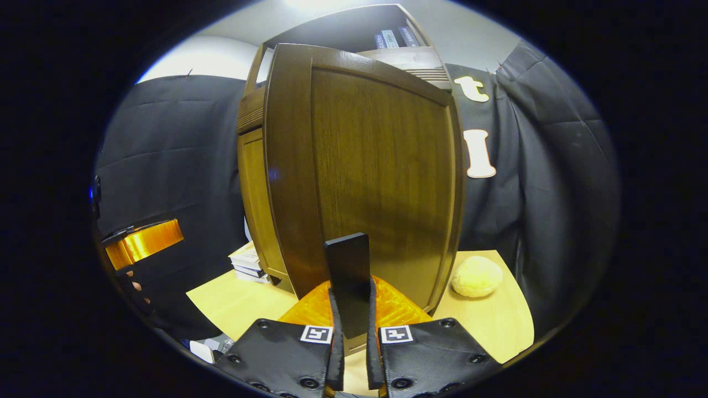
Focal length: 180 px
- Is the gap between the camera and the point at (283,330) smaller than 3cm?
- No
- I'd like the distance from the camera to the point at (402,334). Roughly is fine.
- 5cm
- Estimate the distance from the camera to the point at (385,336). Roughly is fine.
- 5cm
